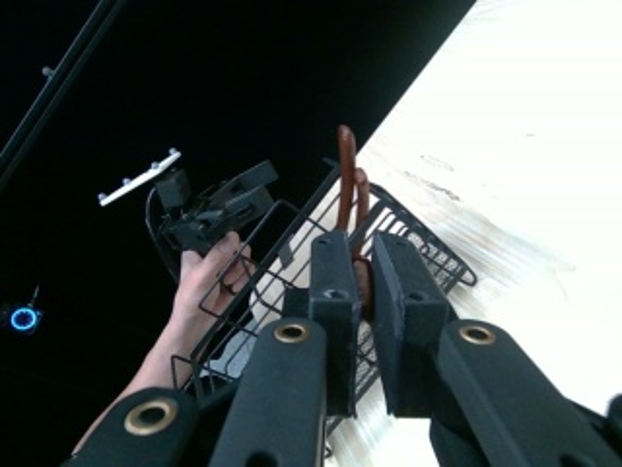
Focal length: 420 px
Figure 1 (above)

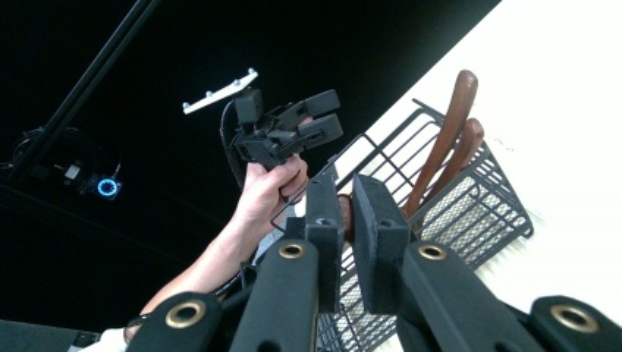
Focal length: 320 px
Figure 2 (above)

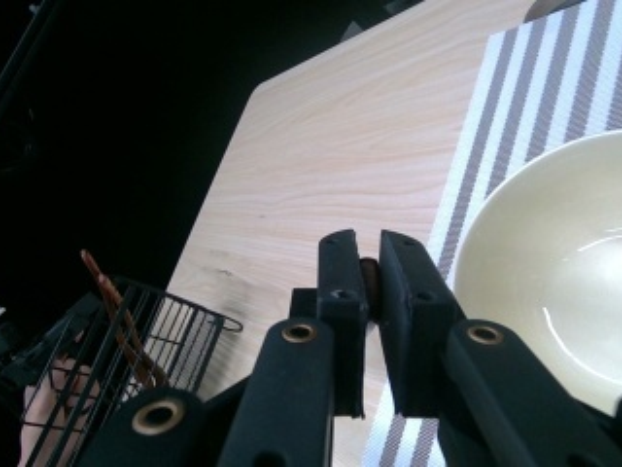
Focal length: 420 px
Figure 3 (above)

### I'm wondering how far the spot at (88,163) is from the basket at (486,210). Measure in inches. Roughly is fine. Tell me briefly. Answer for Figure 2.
About 45 inches, straight-line.

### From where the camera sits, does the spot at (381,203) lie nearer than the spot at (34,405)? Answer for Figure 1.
yes

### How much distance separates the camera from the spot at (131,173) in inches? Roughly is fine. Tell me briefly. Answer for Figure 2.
Roughly 44 inches.

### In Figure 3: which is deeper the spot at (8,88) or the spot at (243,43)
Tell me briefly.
The spot at (243,43).

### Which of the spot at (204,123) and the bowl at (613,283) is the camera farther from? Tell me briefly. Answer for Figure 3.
the spot at (204,123)

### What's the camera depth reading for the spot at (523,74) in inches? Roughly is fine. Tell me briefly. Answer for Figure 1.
About 16 inches from the camera.

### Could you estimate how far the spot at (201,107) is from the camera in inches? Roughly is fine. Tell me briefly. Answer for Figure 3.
About 50 inches.

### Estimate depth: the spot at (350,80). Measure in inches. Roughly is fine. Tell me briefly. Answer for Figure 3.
I'd estimate 20 inches.

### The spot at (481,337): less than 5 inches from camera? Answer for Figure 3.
yes

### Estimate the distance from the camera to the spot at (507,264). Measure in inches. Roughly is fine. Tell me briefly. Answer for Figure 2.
It's about 11 inches away.

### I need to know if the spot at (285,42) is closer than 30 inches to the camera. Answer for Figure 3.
no

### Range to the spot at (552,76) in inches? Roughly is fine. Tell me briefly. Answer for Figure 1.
The camera is 15 inches from the spot at (552,76).

